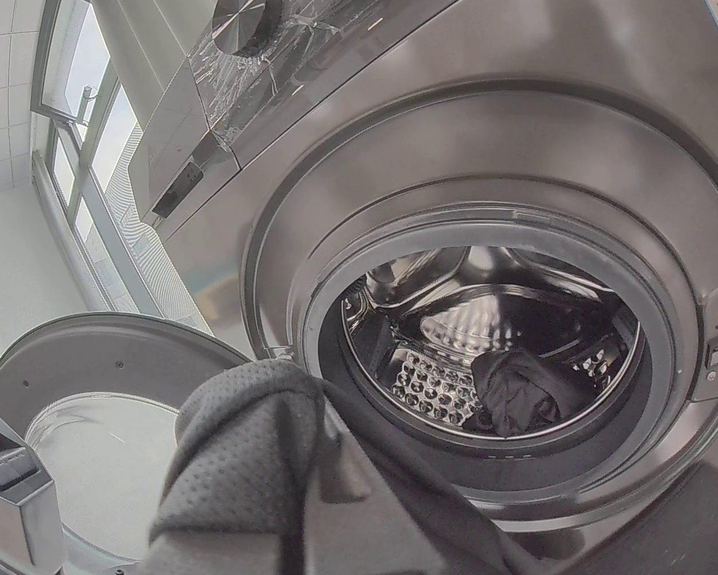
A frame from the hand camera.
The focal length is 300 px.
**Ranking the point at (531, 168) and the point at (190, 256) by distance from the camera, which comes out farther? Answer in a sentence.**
Of the point at (531, 168) and the point at (190, 256), the one sitting further away is the point at (190, 256).

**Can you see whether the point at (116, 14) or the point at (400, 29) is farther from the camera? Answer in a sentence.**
Between the point at (116, 14) and the point at (400, 29), the object deeper in the scene is the point at (116, 14).

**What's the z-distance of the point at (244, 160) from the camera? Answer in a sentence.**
Measured from the camera, the point at (244, 160) is 20.2 centimeters away.

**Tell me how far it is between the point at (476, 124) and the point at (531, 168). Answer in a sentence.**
A straight line from the point at (476, 124) to the point at (531, 168) would be 3.8 centimeters long.

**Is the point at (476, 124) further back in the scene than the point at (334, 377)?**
No

